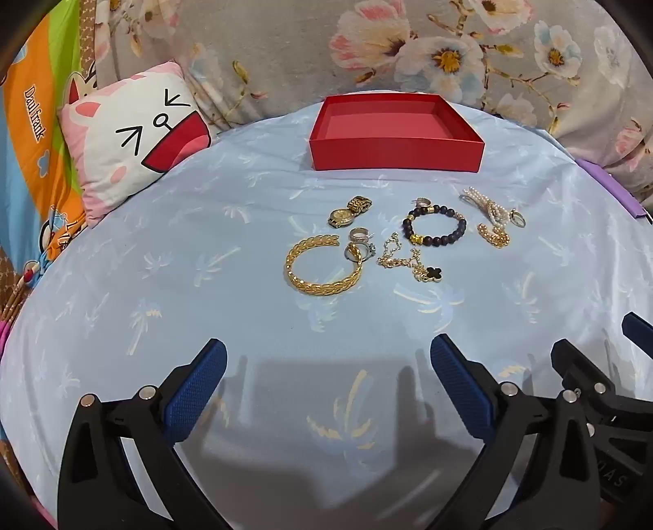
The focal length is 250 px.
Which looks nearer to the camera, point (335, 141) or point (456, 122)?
point (335, 141)

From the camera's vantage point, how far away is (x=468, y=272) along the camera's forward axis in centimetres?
17.4

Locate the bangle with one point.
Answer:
(323, 265)

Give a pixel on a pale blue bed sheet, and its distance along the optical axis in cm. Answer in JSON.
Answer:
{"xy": [163, 294], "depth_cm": 18.8}

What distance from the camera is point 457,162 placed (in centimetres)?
29.1

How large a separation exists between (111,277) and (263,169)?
0.869 ft

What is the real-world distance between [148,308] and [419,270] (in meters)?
0.229

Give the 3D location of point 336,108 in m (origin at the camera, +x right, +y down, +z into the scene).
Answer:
(0.021, -0.331, 0.459)

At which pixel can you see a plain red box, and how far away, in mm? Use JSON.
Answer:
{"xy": [396, 153], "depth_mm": 297}

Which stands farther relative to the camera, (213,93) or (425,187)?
(213,93)

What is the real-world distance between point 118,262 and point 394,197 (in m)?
0.341

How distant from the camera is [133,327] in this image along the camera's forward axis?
6.42 inches

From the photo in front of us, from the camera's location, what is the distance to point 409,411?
11.0cm

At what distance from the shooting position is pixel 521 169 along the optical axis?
0.304 meters

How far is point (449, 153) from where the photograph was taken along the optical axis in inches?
11.12

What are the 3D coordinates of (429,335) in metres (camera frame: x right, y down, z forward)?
(0.063, 0.044, 0.142)

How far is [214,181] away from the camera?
35.6 cm

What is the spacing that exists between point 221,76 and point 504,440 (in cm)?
71.9

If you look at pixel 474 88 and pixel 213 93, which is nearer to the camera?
pixel 474 88

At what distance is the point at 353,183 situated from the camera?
0.292 m
